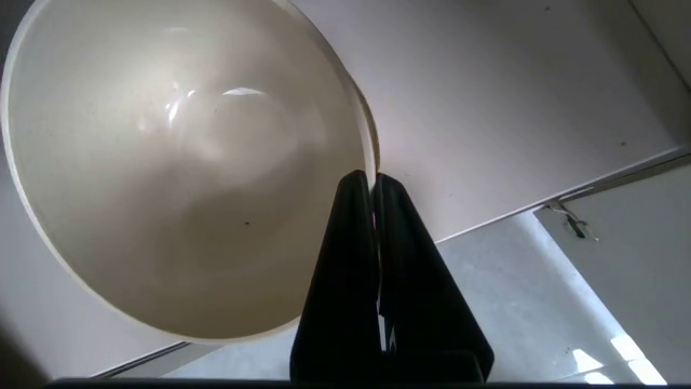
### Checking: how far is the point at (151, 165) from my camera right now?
17.9 cm.

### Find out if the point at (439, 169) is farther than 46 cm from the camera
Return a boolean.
False

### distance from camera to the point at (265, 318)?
15.1 cm.

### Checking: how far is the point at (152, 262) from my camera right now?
16.8 cm.

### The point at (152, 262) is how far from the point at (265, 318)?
6.3 cm.

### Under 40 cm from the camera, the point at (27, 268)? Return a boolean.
True

